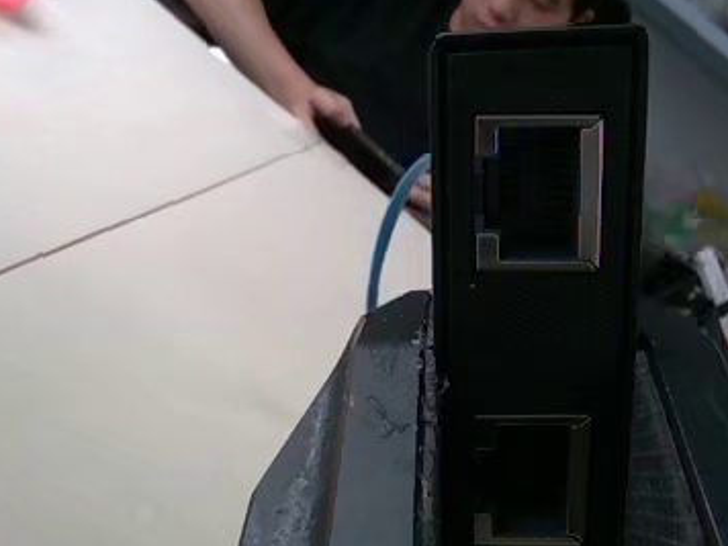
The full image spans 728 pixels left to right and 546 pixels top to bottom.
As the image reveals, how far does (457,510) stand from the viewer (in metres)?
0.080

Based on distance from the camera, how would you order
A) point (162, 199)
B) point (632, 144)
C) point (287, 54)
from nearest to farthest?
point (632, 144)
point (162, 199)
point (287, 54)

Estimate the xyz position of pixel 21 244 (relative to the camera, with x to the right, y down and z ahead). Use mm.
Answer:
(-135, -12, 332)

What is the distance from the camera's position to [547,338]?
0.253 feet

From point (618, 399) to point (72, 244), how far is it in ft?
1.047

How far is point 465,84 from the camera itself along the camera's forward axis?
7.6 centimetres

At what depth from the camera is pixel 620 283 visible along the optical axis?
2.98 inches

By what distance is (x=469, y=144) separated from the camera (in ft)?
0.253

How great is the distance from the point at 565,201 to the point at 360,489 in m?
0.033

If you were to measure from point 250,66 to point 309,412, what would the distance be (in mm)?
894

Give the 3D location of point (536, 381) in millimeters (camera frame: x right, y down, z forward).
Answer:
(17, 11, 78)

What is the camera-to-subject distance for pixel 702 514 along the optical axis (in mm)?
60

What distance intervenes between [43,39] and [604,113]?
496 mm

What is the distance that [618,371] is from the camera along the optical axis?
0.077 metres

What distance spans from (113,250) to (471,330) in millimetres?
319

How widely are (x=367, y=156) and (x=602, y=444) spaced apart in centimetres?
85.3

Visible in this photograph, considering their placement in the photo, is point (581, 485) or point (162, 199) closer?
point (581, 485)

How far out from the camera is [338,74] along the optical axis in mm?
1010

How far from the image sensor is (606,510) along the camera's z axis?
78 mm

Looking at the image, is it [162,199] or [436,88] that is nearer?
[436,88]

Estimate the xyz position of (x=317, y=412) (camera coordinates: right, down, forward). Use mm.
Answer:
(-4, 12, 72)

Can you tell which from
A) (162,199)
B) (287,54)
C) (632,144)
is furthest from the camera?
(287,54)
